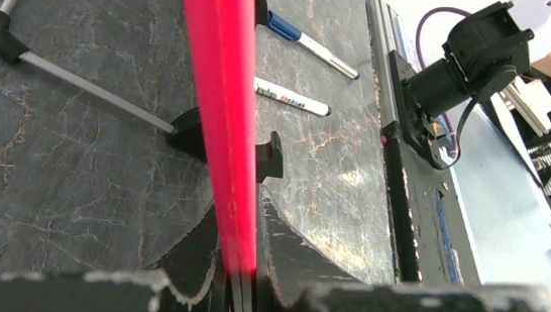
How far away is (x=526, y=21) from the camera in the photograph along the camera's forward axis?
0.484 meters

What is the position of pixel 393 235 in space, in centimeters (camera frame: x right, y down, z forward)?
(10.0, 6.8, 38.2)

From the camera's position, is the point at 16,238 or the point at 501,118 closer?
the point at 16,238

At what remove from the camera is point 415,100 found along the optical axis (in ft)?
1.850

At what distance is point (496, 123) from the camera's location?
0.981 metres

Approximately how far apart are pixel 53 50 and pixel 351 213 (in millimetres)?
238

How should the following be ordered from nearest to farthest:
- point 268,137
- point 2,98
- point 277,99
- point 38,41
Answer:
point 2,98
point 38,41
point 268,137
point 277,99

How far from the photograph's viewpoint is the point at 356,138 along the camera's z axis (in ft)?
1.381

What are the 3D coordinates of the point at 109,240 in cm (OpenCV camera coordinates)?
(-7.1, 3.6, 18.5)

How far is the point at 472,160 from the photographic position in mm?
690

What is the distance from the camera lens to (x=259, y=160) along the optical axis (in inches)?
9.96

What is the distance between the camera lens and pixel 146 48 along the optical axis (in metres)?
0.261

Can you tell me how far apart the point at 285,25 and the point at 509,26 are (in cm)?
26.9

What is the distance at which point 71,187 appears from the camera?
0.601 ft

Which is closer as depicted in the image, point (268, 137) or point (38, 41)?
point (38, 41)

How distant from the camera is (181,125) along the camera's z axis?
237 mm

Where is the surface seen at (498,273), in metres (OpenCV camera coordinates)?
(0.255, 0.134, 0.521)

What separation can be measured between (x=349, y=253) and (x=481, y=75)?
0.315 m

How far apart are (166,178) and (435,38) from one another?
0.779 metres

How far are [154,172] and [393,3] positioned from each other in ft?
2.362

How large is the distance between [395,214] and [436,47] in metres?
0.555

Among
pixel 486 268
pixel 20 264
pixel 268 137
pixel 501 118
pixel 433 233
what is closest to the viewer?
pixel 20 264

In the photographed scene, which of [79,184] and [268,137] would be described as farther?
[268,137]
